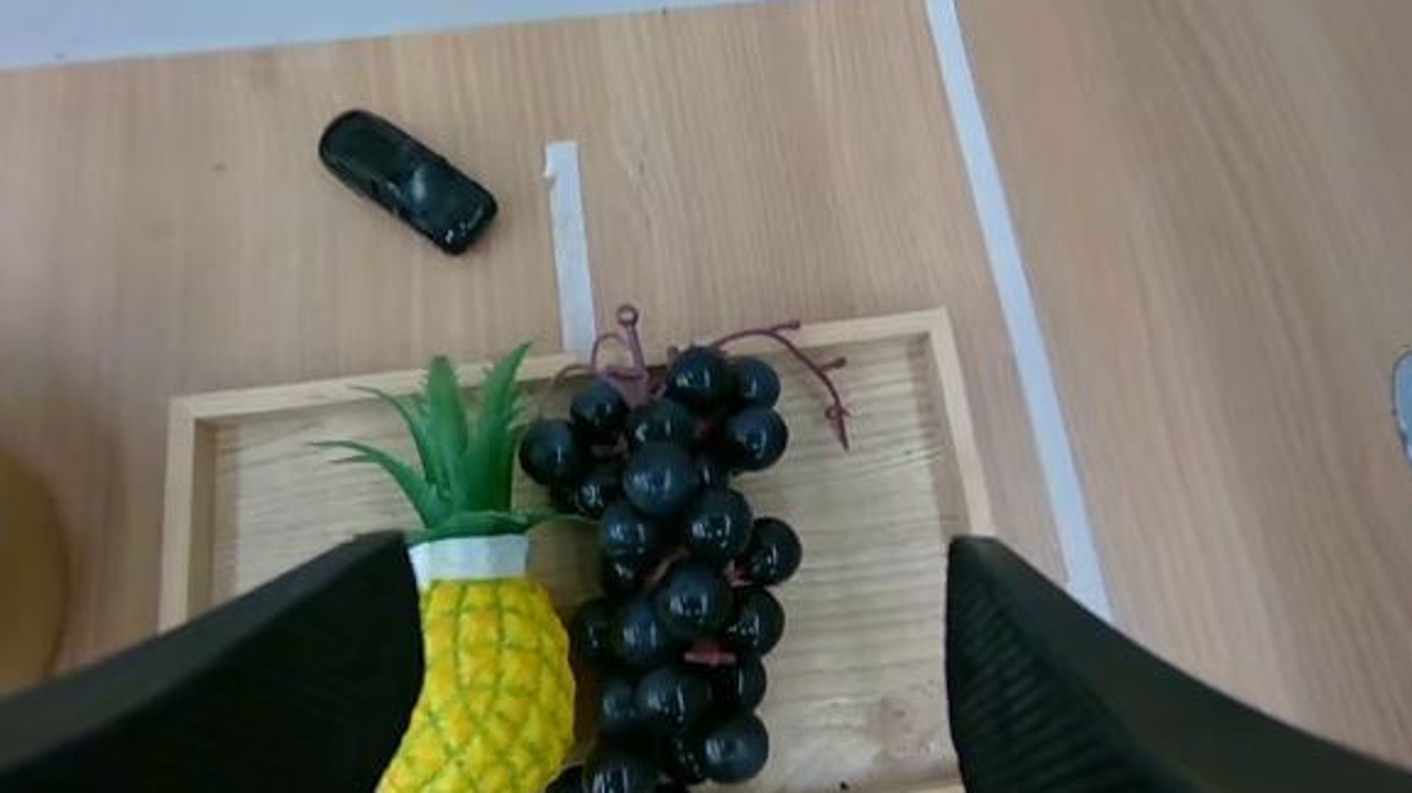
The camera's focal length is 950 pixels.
The true width of the car is 1 in.
In the comparison between the toy pineapple and the tray, the closer to the camera is the toy pineapple.
The camera is separated from the car by 13 in.
The toy pineapple at (485, 737) lies at a distance from the tray at (258, 502) of about 5 in.
Judging from the image, the car is about 3 in long.
